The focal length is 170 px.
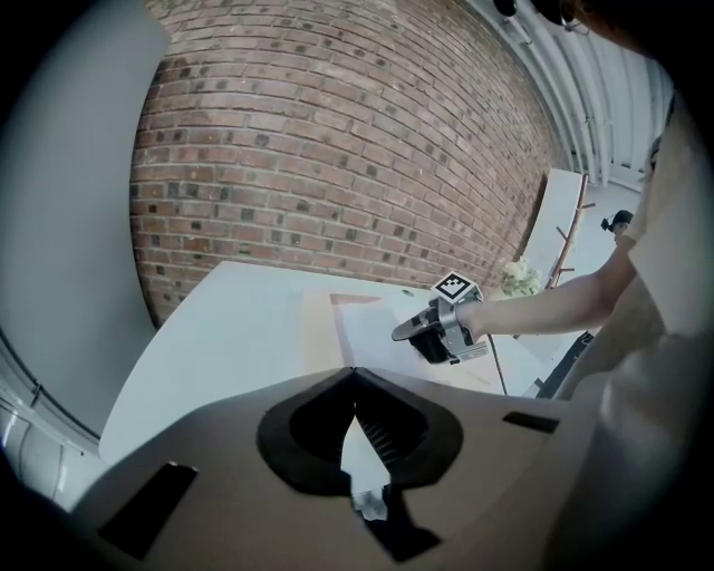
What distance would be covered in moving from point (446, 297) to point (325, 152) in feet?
1.787

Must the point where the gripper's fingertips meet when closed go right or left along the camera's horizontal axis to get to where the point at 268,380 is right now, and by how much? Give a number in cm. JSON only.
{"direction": "left", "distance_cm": 14.4}

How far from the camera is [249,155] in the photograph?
0.389 m

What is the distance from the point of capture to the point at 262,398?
0.063 m

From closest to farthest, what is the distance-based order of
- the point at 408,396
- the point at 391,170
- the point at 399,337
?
the point at 408,396 → the point at 399,337 → the point at 391,170

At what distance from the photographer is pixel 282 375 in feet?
0.814

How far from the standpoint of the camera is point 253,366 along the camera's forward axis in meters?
0.242

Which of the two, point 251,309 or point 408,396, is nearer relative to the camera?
point 408,396

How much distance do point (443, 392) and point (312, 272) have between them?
60.8 cm

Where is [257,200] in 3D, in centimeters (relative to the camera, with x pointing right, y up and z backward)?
(-30.9, 27.4, -46.3)

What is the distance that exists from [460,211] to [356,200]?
52.7 centimetres

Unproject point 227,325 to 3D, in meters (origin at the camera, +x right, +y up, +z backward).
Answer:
(-0.259, -0.081, -0.293)

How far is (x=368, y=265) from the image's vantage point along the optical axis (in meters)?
0.703

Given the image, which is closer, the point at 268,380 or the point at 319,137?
the point at 268,380

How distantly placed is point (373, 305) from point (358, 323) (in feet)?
0.315

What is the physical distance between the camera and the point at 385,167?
524mm

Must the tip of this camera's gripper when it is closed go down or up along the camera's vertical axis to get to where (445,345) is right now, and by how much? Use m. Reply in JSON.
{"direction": "down", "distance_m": 0.051}

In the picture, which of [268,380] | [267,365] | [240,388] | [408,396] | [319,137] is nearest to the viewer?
[408,396]

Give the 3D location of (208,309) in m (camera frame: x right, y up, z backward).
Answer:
(-0.325, -0.053, -0.306)

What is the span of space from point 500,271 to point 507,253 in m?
0.147

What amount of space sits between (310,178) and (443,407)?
1.995ft

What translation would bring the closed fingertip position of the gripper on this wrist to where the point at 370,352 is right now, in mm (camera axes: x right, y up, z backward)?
(28, -91, -235)

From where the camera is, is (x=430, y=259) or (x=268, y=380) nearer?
(x=268, y=380)

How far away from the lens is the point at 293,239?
0.561 metres

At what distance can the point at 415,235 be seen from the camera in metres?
0.697

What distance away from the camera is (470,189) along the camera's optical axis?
25.69 inches

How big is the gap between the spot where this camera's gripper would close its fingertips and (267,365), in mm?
229
